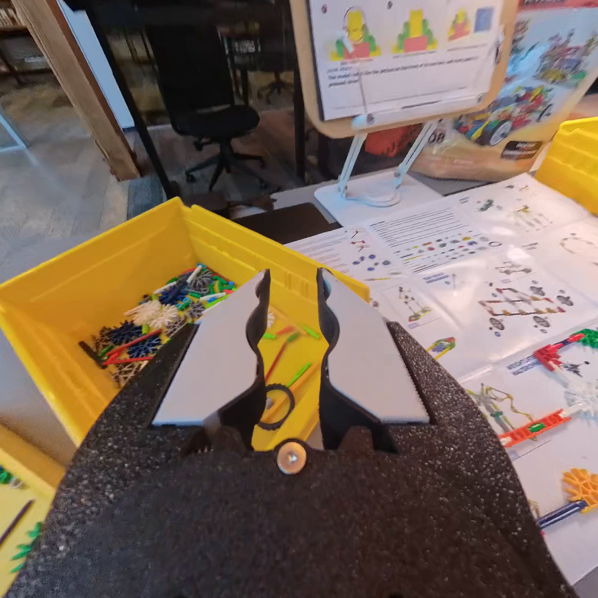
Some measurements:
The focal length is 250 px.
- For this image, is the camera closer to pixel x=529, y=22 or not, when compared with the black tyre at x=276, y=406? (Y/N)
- N
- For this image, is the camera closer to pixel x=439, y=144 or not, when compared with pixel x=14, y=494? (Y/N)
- N
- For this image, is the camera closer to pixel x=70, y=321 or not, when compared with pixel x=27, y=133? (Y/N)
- Y
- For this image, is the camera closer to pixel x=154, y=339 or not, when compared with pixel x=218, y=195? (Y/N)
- Y
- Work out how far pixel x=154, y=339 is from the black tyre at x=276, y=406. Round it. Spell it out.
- seventeen centimetres
